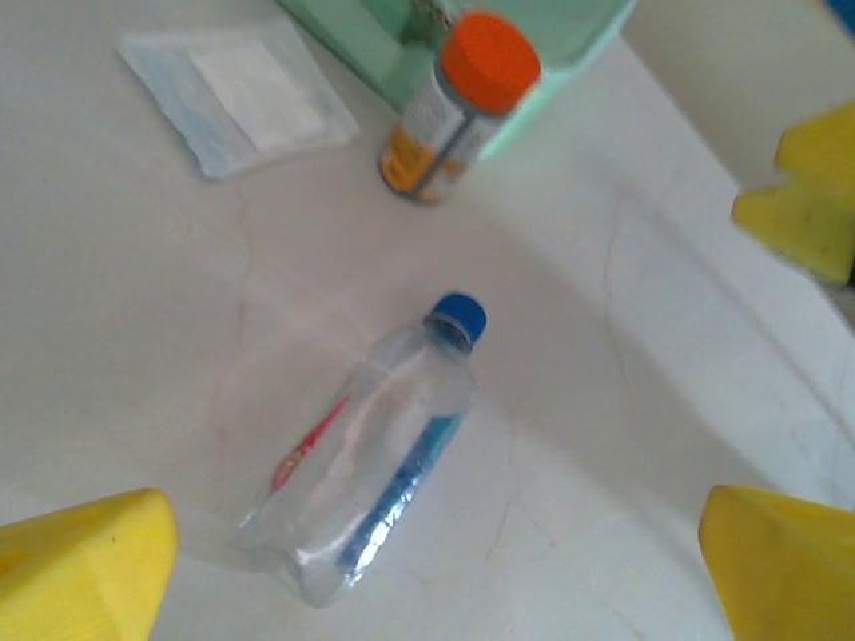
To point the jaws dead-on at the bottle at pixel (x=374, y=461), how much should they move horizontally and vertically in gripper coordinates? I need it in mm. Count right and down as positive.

(-26, 85)

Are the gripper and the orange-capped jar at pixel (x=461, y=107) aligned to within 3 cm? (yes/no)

No

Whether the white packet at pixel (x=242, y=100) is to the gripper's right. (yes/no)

No

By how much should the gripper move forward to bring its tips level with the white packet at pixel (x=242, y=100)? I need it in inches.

10.5

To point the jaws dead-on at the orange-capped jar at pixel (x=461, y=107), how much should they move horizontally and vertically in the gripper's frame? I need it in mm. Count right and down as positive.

(14, -54)

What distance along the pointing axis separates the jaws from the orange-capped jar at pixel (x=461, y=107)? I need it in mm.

224

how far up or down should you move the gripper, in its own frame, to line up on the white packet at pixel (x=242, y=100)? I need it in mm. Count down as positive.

-55

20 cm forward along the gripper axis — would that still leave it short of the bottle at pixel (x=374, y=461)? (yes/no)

No

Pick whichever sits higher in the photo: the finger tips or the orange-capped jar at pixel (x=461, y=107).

The orange-capped jar at pixel (x=461, y=107)

